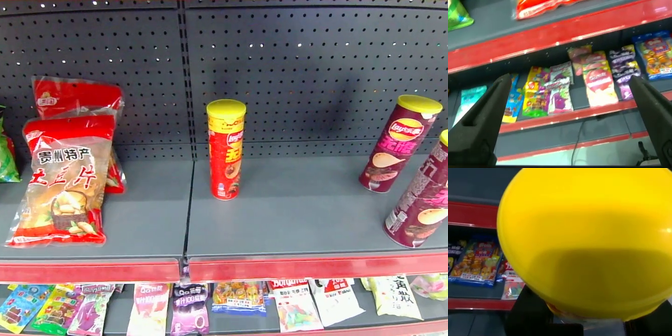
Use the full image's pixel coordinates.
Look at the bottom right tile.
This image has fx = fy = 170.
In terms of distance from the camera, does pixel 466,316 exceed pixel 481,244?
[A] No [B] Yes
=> B
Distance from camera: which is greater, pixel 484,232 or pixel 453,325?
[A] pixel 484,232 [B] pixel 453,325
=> B
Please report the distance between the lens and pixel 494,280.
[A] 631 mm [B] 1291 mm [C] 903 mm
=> A
